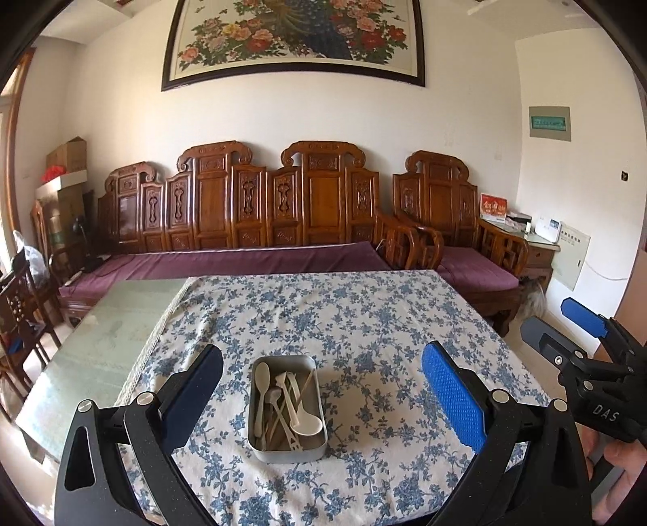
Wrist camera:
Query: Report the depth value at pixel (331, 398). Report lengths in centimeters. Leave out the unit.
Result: 44.4
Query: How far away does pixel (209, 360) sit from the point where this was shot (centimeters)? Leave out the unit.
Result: 9.9
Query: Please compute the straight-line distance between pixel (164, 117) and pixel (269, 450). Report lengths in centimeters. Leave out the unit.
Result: 188.7
